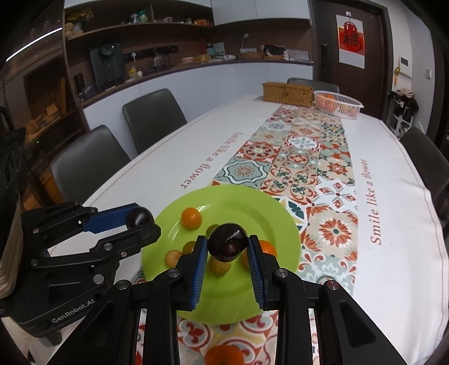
- Which direction, left or right as seen by the camera, moves the orange at x=190, y=217 horizontally farther from the patterned table runner at x=297, y=159?
- left
- To slide the patterned table runner at x=297, y=159 horizontally in the image until it touches the dark fruit at x=228, y=240, which way does the patterned table runner at x=297, y=159 move, right or left?
- left
- Suppose the image is rotated 180 degrees. Which of the patterned table runner at x=297, y=159 or the dark fruit at x=228, y=240 would end up nearer the top edge?
- the dark fruit
